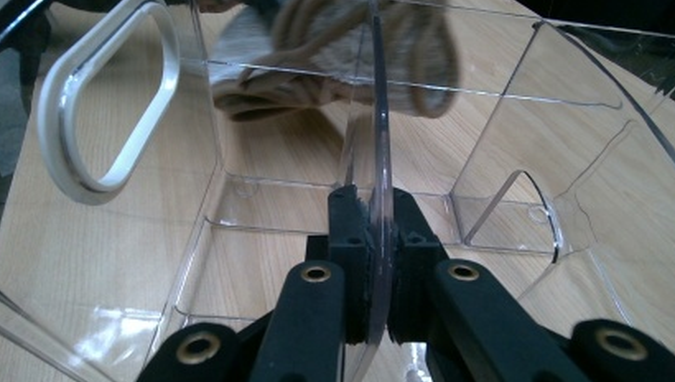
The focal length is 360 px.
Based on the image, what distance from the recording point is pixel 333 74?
19.2 cm

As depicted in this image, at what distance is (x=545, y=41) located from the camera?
0.574ft

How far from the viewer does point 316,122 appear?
0.958ft

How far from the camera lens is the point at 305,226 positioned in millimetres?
224

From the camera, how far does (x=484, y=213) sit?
9.48 inches

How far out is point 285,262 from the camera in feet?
0.676

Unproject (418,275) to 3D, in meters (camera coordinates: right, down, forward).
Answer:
(0.017, 0.018, 0.075)

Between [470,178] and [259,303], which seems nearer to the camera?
[259,303]

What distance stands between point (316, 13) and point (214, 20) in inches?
2.15

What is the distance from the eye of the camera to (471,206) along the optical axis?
0.245 meters

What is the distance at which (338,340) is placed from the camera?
0.179 feet

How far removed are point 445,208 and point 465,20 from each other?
12.0cm

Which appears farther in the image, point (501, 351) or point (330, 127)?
point (330, 127)

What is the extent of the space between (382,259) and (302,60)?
0.467ft

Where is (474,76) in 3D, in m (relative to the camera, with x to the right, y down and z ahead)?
(0.075, -0.062, 0.194)

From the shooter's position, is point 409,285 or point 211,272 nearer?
point 409,285

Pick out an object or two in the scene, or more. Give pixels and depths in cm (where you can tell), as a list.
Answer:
- sock [335, 48]: 18.3 cm
- bin [379, 140]

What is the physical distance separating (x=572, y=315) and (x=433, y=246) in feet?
0.596
